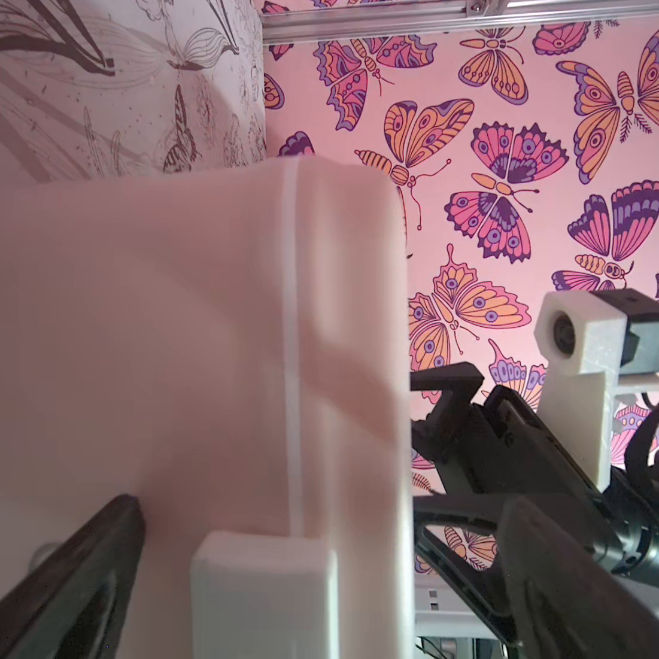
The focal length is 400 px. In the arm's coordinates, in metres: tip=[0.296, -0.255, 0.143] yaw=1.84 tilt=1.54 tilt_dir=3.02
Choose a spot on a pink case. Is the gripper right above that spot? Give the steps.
Pink case: pixel (150, 338)
Going straight down, the gripper lands at: (28, 527)
Error right in the image ≈ -0.032 m (measured parallel to the ground, though from here the point appears right of the landing spot)
Error up in the image ≈ 0.028 m
Image right, in the arm's axes = (cos(yaw), sin(yaw)) = (cos(1.84), sin(1.84)) = (-0.266, 0.964)
Image up, in the arm's axes = (-sin(yaw), cos(yaw)) = (-0.964, -0.266)
Move = error right × image right + error up × image up = -0.032 × (-0.266, 0.964) + 0.028 × (-0.964, -0.266) = (-0.018, -0.038) m
New position = tip + move = (0.296, -0.255) + (-0.018, -0.038) = (0.278, -0.293) m
Length of the move = √((-0.018)² + (-0.038)²) = 0.042 m
Lined up (within 0.02 m)? 0.042 ≥ 0.02, so no
